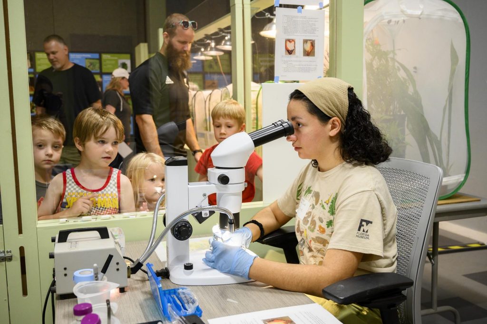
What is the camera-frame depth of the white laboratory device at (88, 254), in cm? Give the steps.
Edge pixels: (49, 255), (123, 255)
Actual size parallel to the image plane ≈ 22.8 cm
Size in the image = 123 − 49 = 74 px
Focal length ≈ 410 px
Depth = focal length × actual size ÷ size in the image = 410 × 22.8 ÷ 74 = 126.3 cm
